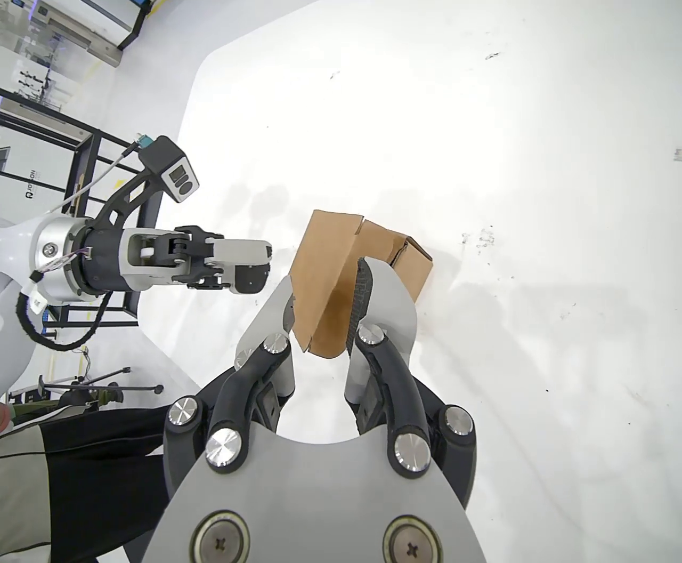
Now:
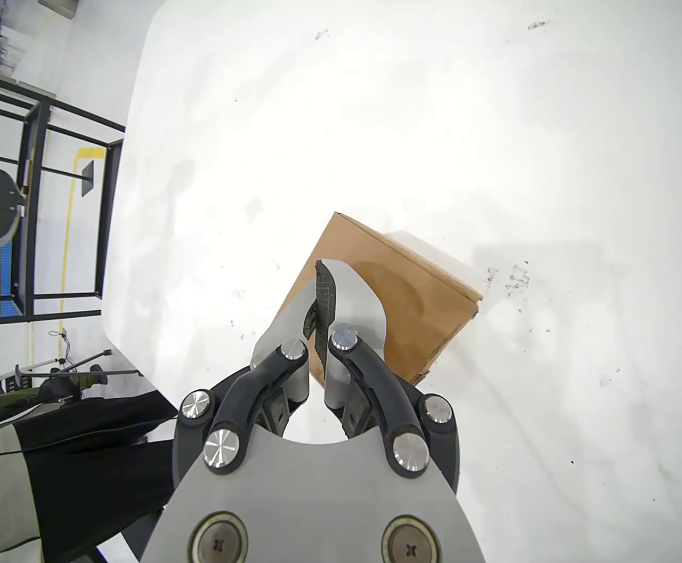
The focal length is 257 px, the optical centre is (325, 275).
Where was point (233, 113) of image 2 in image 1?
[265, 135]
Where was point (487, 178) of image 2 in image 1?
[458, 167]
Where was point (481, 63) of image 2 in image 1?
[451, 86]
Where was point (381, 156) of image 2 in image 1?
[379, 158]
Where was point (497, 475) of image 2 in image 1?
[482, 410]
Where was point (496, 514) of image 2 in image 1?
[484, 449]
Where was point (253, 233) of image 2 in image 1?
[277, 226]
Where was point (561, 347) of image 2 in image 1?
[524, 290]
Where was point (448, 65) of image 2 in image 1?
[428, 90]
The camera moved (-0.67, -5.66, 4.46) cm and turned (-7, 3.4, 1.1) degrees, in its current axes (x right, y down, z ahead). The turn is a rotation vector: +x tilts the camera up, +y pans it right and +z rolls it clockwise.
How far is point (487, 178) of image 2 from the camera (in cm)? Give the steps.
Same point in image 1: (458, 167)
Lens distortion: too large to triangulate
Depth by eye ≈ 16.1 cm
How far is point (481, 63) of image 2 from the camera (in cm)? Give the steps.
Same point in image 1: (451, 86)
Lens distortion: too large to triangulate
Depth by eye ≈ 16.0 cm
